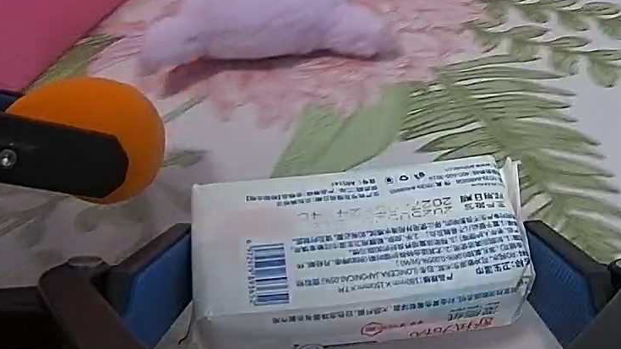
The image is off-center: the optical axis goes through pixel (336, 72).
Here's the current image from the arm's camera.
Assuming the axes x right, y down, z forward, what is the location of the ball in cm relative to the camera?
(-6.5, 1.3, 18.5)
Report the vector from the camera to the tissue pack as three numbers in cm, with axes x right, y down, z forward.
(0.1, 3.2, 12.4)
